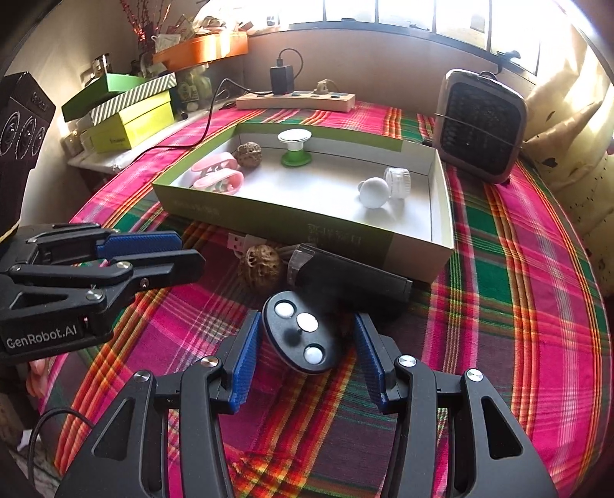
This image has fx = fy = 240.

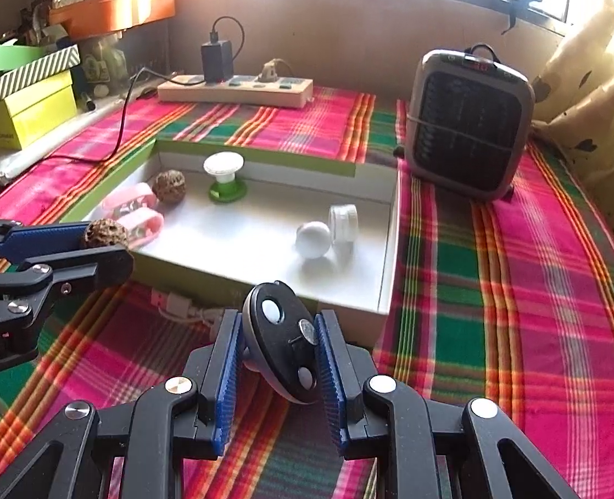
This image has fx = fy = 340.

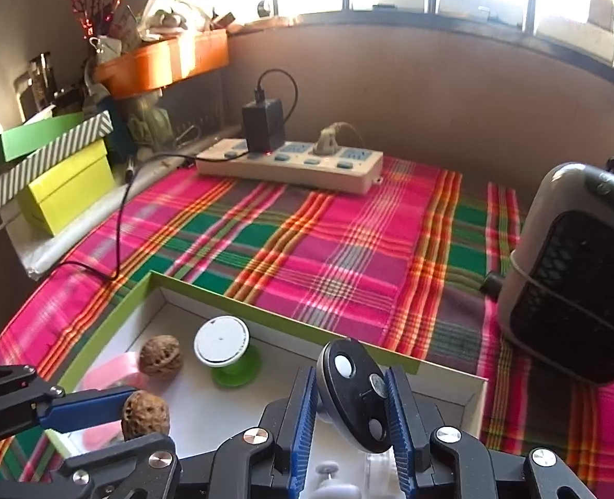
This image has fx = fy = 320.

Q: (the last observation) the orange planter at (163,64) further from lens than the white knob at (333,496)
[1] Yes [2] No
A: [1]
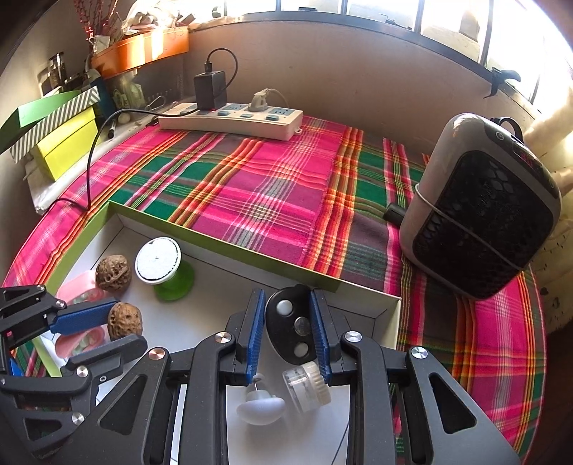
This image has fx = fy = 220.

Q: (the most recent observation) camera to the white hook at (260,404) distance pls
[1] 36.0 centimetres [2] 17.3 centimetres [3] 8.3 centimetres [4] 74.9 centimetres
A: [3]
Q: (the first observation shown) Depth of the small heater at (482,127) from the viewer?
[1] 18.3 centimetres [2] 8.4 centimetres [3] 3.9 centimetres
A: [1]
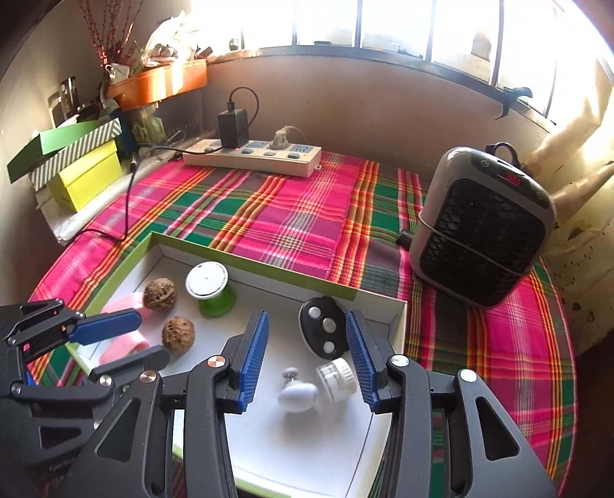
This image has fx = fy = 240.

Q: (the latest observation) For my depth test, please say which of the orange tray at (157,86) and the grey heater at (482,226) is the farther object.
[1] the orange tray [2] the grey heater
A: [1]
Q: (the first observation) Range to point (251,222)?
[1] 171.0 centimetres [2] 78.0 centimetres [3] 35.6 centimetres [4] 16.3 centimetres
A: [4]
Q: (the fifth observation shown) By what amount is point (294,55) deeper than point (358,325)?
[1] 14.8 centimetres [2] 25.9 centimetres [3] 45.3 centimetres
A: [2]
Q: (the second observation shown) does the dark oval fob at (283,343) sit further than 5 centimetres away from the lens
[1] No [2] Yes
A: [2]
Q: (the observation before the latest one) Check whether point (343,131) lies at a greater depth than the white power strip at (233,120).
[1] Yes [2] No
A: [1]
